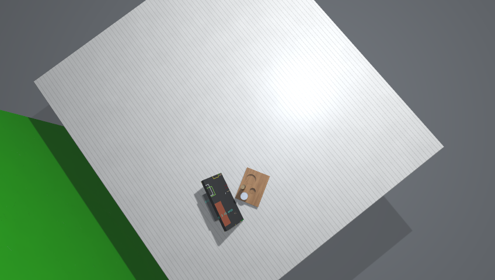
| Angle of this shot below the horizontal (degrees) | 82° |
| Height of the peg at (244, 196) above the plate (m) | 0.016 meters |
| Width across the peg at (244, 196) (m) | 0.021 meters |
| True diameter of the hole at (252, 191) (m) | 0.018 meters |
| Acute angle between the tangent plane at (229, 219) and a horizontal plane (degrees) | 51° |
